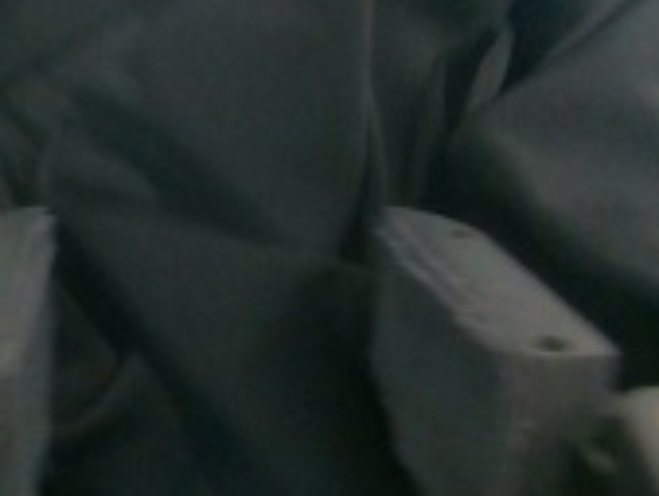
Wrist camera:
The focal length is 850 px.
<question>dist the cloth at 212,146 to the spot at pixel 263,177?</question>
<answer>0.9 cm</answer>
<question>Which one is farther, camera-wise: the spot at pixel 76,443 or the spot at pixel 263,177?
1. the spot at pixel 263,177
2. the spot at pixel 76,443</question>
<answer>1</answer>
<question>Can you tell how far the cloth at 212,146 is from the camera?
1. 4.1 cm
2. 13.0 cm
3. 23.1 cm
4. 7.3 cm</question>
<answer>2</answer>
